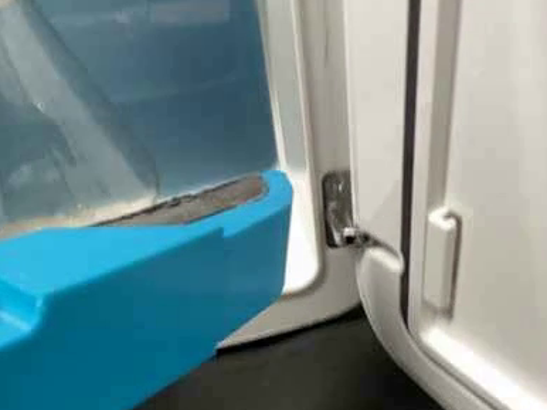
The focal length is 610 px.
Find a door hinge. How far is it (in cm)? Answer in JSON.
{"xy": [343, 233], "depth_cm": 21.5}
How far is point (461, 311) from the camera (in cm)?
19.4
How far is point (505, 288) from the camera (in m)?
0.173
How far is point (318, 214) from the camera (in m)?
0.228
